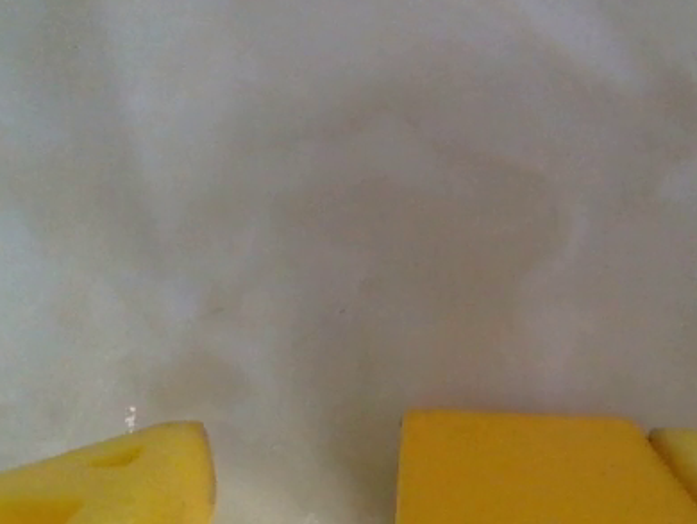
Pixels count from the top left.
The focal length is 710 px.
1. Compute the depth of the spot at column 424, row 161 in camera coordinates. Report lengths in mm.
Close to 97 millimetres.
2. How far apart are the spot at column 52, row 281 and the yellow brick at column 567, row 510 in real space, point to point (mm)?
Around 76 millimetres.
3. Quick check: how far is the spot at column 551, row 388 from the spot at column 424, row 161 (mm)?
37 millimetres or so.
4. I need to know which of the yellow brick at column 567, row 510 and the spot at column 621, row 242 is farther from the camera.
The spot at column 621, row 242 is the more distant one.
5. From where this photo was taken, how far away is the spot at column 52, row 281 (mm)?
About 105 millimetres.
